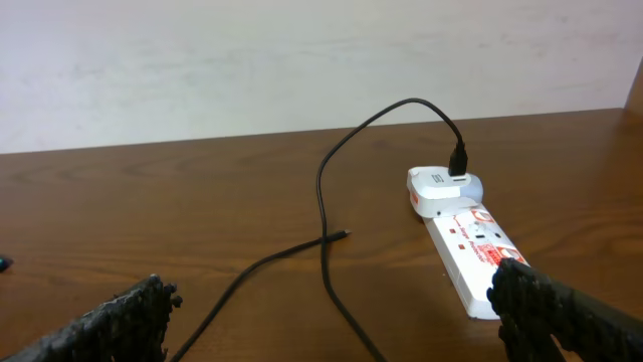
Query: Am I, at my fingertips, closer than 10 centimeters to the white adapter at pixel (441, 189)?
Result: No
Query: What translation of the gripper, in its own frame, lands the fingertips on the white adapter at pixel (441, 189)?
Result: 12.2 centimeters right, 7.3 centimeters down and 22.1 centimeters forward
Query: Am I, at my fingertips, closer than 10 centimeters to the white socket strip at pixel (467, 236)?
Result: No
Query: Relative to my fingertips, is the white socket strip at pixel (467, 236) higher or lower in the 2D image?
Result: Higher
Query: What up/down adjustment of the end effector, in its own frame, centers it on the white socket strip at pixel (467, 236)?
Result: 10.3 centimeters down
